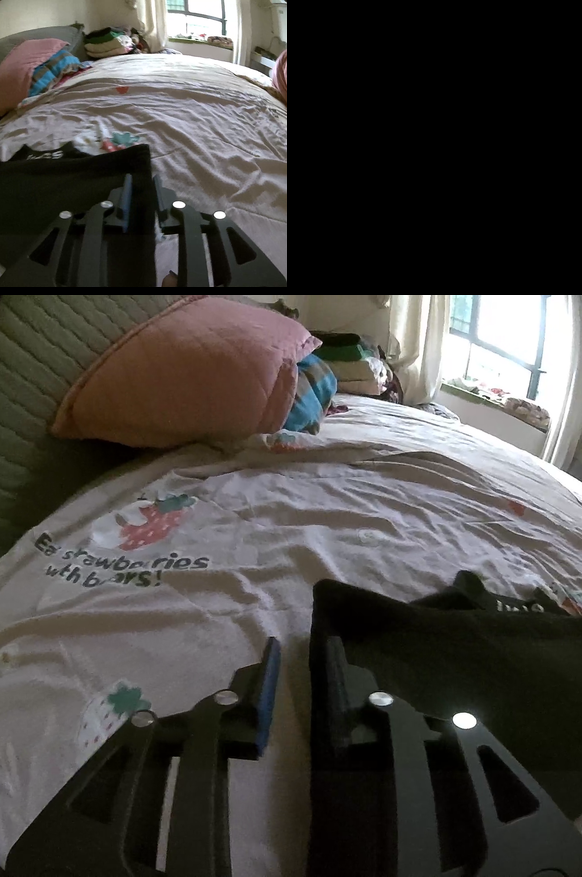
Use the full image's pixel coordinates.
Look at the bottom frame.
Query: Work out how far the pink pillow at pixel (185, 371) is from the black garment at pixel (458, 662). Give it in centimeters.
Result: 53.6cm
Query: Work out how far the striped blue cloth at pixel (311, 393) is from the sheet at pixel (256, 518). Give it in centimeters.
Result: 39.8cm
Query: Work out how far pixel (280, 370) is from pixel (93, 696). Give it in centimeters.
Result: 52.9cm
